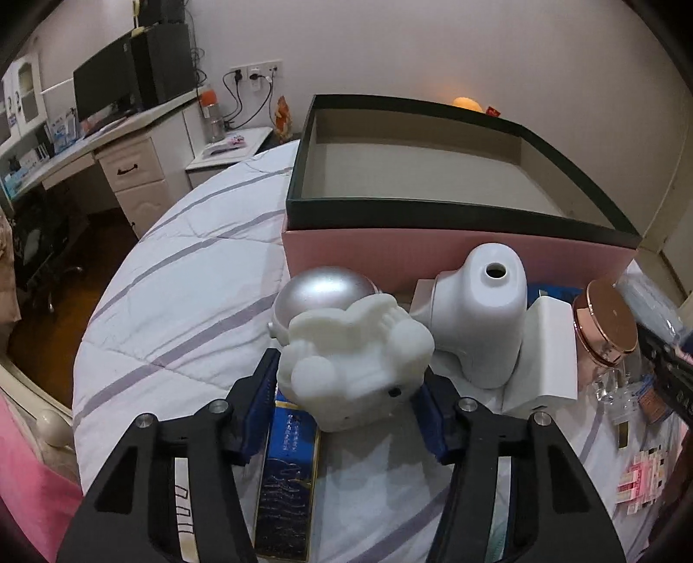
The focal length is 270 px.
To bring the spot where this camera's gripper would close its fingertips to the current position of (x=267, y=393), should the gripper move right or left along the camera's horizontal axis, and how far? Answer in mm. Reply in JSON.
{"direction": "left", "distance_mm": 26}

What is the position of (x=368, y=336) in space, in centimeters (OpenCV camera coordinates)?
(0.9, 1.6, 8.1)

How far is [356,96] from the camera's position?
0.244 metres

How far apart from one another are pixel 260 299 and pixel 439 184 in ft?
0.598

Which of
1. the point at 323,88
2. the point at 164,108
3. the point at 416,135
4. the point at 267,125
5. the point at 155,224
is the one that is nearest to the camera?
the point at 155,224

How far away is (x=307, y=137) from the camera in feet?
0.553

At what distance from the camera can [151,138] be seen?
2.056 feet

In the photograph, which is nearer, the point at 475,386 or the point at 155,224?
the point at 475,386

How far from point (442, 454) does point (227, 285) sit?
0.436ft

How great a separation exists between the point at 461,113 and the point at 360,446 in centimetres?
34.8

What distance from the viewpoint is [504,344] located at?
9.1 cm

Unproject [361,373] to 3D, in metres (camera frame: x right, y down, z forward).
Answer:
(0.007, 0.027, 0.078)

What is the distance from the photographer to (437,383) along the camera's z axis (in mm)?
88

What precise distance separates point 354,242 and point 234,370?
0.259 ft

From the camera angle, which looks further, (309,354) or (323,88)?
(323,88)

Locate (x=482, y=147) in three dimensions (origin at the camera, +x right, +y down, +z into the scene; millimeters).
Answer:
(185, -180, 278)

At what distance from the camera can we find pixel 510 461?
8.2 cm

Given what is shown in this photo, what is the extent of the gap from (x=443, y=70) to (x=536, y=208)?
1152 mm

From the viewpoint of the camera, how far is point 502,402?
0.101 meters

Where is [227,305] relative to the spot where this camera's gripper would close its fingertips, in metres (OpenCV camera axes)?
(-0.060, -0.024, 0.004)

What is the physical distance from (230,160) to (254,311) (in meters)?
0.962

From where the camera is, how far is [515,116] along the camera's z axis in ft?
3.178

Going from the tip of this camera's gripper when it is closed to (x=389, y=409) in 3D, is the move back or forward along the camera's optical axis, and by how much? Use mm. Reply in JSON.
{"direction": "back", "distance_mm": 39}

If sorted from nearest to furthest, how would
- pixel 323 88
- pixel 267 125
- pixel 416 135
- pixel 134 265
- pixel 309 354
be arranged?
pixel 309 354 < pixel 134 265 < pixel 416 135 < pixel 323 88 < pixel 267 125

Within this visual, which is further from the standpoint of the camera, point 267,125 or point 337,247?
point 267,125

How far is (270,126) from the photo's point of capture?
1.097 metres

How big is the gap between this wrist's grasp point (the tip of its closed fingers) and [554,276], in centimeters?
14.3
